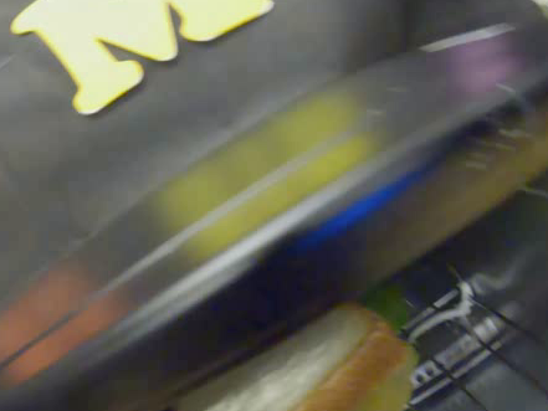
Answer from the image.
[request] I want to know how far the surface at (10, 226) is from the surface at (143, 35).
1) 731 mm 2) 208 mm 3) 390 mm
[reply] 3
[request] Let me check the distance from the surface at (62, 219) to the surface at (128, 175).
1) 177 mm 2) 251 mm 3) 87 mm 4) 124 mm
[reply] 4
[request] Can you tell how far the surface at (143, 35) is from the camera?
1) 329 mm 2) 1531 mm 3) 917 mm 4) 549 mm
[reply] 4
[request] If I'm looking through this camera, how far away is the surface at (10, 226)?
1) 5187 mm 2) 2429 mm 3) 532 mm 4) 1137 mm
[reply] 3
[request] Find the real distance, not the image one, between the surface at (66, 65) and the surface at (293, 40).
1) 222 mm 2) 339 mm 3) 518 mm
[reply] 2
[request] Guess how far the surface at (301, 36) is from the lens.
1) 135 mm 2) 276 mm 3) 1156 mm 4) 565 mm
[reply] 4
